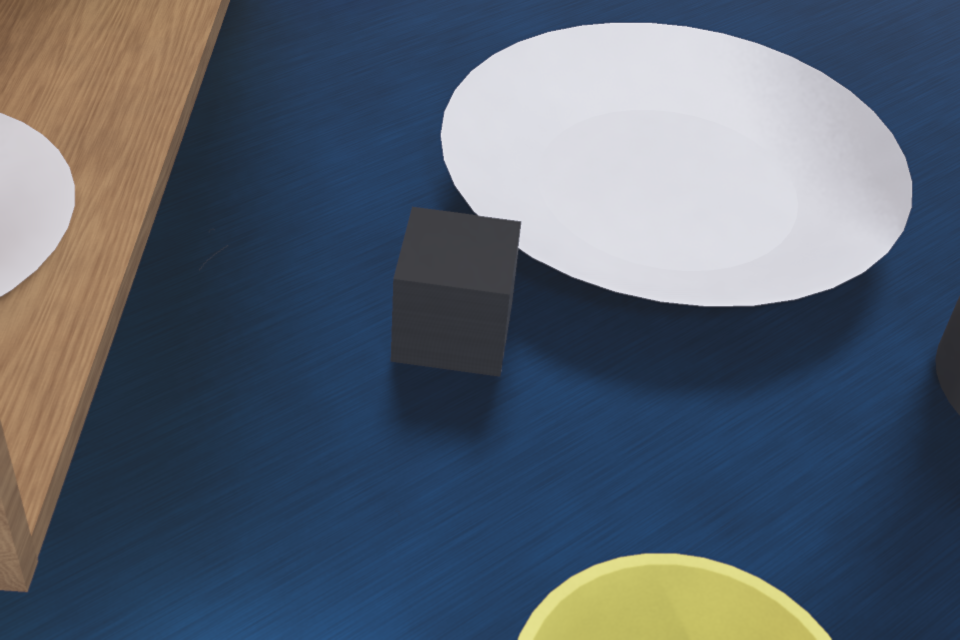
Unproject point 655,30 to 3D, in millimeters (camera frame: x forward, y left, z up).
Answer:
(624, -82, 136)

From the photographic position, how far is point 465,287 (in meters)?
0.458

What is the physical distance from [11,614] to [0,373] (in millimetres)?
92

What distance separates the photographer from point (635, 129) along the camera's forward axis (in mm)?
597

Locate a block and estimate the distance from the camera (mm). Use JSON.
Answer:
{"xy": [454, 291], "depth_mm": 459}

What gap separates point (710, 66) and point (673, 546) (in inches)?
10.60

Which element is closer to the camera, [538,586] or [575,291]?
[538,586]

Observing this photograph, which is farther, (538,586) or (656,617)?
(538,586)

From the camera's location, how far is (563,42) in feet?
2.010

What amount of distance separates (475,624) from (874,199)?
0.259 m

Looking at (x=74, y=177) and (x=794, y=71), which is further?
(x=794, y=71)

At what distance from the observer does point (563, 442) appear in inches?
18.24

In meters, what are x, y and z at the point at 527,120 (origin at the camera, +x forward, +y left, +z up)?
(0.587, -0.021, 0.088)

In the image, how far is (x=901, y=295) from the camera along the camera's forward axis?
0.533m

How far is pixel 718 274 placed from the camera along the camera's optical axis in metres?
0.525

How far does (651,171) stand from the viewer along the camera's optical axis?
1.886 ft

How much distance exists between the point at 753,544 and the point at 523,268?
0.151m

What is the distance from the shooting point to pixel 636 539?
435 mm
